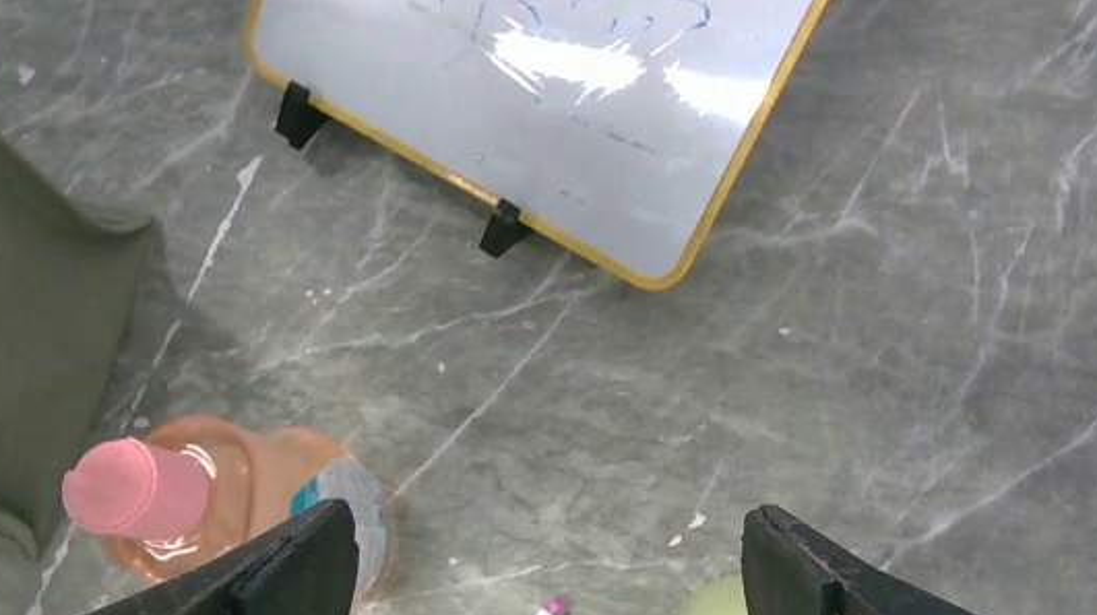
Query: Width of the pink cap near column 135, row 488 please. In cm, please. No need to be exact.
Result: 3 centimeters
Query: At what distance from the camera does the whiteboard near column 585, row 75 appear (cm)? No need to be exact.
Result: 41 centimeters
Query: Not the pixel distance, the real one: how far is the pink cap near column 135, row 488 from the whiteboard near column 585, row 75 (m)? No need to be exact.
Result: 0.29 meters
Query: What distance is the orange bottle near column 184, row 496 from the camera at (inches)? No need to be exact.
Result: 10 inches
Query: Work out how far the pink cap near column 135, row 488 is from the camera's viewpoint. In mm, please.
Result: 243 millimeters
